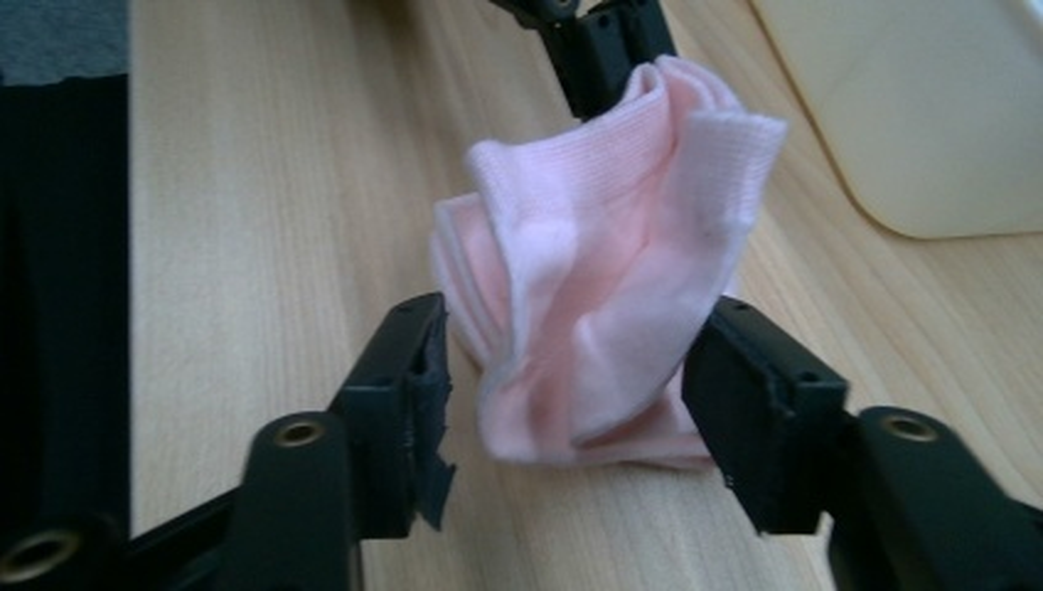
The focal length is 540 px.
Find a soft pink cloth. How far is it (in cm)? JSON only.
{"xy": [584, 254], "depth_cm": 9.6}
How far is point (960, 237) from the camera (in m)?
0.21
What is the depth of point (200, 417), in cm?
13.1
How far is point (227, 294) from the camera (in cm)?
14.6
